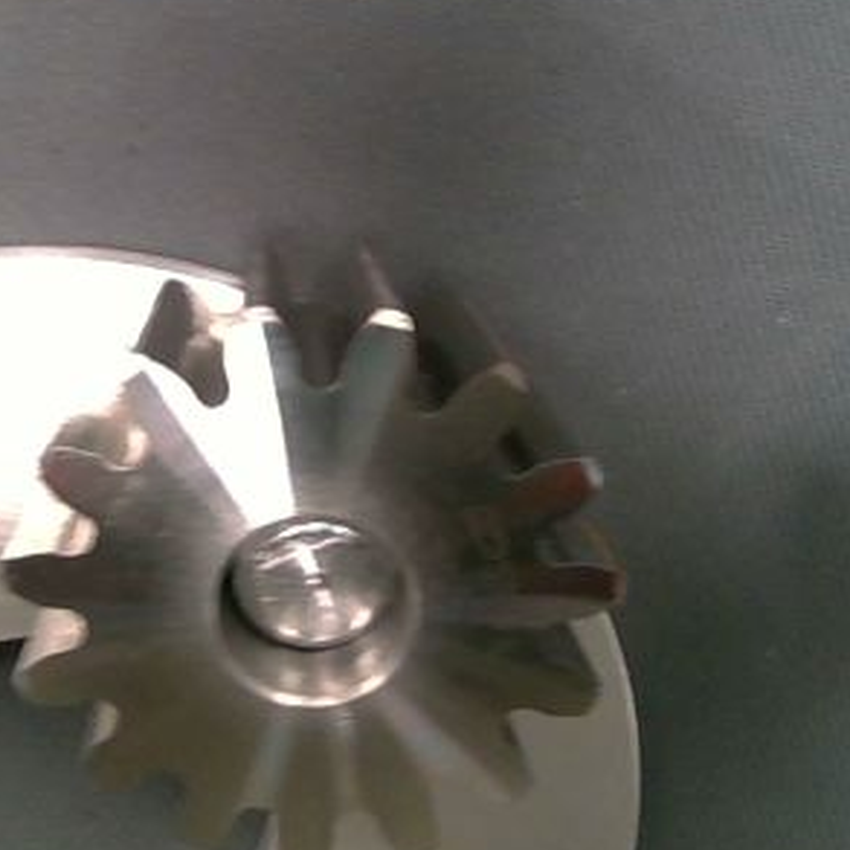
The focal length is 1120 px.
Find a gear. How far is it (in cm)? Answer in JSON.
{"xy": [308, 572], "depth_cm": 8.9}
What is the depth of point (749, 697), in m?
0.136
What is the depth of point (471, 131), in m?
0.118
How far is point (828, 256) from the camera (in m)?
0.123
